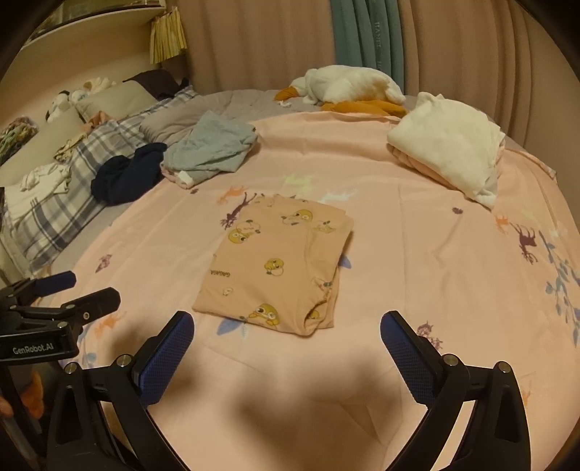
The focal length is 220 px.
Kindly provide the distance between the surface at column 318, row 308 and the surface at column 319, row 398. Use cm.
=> It's about 10 centimeters.
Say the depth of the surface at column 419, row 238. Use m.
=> I'd estimate 0.31 meters.
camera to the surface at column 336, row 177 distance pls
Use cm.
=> 47 centimeters, roughly.
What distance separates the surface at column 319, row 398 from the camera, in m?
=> Close to 0.18 meters.
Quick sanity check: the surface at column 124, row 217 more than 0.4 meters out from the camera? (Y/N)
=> Y
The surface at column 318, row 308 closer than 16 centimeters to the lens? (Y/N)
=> N
